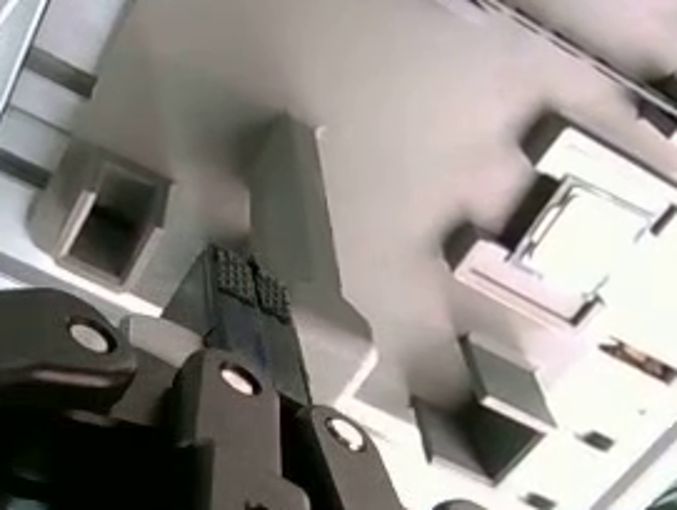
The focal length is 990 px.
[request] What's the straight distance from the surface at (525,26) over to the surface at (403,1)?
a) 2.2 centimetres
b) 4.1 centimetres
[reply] b
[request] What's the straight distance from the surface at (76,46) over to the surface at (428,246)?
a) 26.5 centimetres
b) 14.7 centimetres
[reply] b
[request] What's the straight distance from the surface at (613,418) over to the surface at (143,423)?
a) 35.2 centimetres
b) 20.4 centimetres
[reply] a
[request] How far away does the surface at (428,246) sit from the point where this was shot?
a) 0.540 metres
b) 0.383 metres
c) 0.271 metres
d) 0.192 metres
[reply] b
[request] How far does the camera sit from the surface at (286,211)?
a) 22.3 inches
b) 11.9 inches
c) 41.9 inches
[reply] b
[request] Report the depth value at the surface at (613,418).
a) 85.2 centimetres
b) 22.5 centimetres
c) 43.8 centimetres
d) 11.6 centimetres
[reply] c
